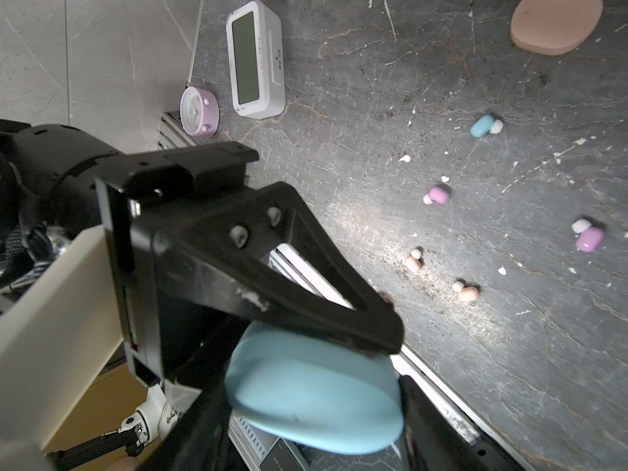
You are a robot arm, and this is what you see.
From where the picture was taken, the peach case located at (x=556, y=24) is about 21.8 cm away.
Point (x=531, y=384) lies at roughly 29.0 cm from the camera.
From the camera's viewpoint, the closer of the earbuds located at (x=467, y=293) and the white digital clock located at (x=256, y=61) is the earbuds.
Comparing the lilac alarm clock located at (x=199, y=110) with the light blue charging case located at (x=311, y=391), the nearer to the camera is the light blue charging case.
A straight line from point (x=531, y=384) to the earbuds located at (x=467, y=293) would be 11.3 cm long.
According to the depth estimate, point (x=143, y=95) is 59.4 cm from the camera.
